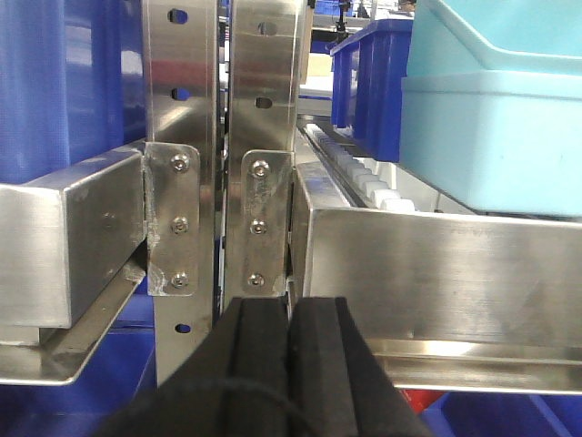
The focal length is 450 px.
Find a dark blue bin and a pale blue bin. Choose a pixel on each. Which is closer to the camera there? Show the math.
Dark blue bin: pixel (370, 59), depth: about 62.6 cm
Pale blue bin: pixel (492, 86), depth: about 31.4 cm
Comparison: 31.4 < 62.6
Answer: pale blue bin
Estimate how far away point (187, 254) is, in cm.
36.0
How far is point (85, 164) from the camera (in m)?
0.283
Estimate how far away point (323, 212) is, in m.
0.226
